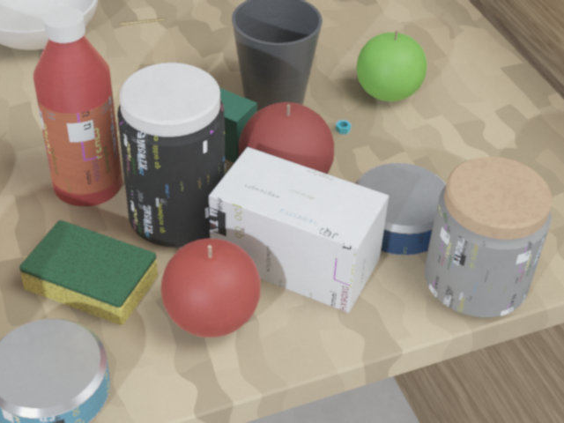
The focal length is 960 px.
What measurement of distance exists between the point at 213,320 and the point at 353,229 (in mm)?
124

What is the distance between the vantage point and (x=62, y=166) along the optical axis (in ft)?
2.62

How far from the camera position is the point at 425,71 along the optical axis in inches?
36.37

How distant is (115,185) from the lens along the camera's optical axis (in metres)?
0.83

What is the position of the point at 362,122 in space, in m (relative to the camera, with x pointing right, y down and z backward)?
(0.078, -0.086, -0.924)

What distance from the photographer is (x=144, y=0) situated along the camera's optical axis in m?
1.06

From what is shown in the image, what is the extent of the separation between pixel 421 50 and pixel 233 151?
0.21 m

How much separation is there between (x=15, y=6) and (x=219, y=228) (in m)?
0.43

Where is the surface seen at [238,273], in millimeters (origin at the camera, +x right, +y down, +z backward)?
(-32, 45, -695)

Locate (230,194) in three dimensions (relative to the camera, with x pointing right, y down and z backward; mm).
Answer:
(-40, -13, -738)

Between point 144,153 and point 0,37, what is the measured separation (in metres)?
0.31

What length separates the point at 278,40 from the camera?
3.068ft

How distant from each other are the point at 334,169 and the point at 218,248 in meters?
0.20

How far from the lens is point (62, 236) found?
30.10 inches

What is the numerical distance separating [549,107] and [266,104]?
0.28m

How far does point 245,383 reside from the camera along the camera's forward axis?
0.70 meters

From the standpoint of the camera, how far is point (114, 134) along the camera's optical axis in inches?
31.57

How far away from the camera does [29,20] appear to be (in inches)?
40.25
